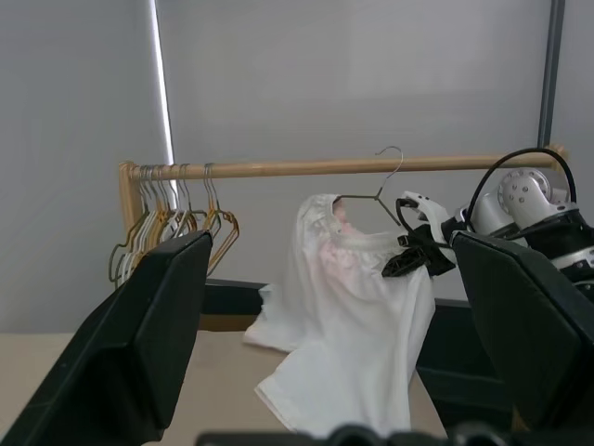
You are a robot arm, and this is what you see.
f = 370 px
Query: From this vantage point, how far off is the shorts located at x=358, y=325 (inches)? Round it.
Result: about 23in
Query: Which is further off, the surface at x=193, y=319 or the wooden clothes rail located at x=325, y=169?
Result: the wooden clothes rail located at x=325, y=169
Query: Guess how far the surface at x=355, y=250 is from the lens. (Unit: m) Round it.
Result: about 0.59m
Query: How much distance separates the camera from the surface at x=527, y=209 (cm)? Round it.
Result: about 37cm
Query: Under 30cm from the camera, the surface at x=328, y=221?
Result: no
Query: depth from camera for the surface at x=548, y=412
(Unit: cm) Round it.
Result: about 7cm
